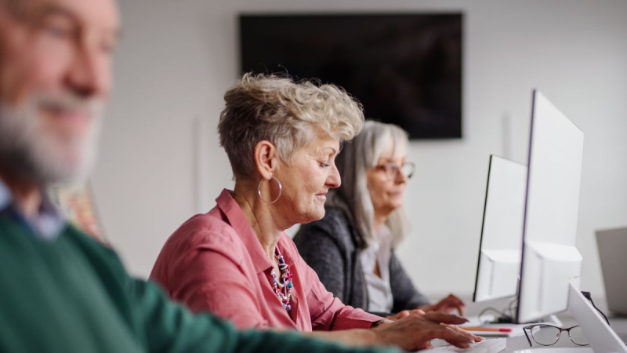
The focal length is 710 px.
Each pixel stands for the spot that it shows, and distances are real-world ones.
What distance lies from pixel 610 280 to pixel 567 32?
90.0 inches

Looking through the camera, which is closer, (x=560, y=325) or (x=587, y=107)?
(x=560, y=325)

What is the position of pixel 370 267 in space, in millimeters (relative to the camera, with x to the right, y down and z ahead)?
(215, 342, 2701)

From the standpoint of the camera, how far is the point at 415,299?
2836 millimetres

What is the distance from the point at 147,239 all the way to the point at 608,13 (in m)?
3.12

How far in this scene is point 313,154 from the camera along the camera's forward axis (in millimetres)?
1684

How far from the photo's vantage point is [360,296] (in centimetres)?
243

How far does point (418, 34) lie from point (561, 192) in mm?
3102

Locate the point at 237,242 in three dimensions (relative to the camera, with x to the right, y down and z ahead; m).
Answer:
(-0.15, 0.13, 1.42)

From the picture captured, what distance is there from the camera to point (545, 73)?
4367 millimetres

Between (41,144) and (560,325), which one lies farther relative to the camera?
(560,325)

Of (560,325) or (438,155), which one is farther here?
(438,155)

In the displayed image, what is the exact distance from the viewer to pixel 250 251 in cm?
151

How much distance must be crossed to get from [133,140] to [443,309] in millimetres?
2582

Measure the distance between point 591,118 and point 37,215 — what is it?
4144 mm

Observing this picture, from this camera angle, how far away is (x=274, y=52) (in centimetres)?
429

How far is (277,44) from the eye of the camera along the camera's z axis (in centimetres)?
428

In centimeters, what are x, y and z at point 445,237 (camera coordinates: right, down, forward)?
(80, 37, 432)

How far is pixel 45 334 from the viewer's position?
2.19 ft

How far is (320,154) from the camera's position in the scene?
5.60 ft

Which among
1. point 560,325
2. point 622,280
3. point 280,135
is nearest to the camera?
point 280,135

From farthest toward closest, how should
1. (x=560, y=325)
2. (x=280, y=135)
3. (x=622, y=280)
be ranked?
1. (x=622, y=280)
2. (x=560, y=325)
3. (x=280, y=135)

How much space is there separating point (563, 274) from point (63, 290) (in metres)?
0.94
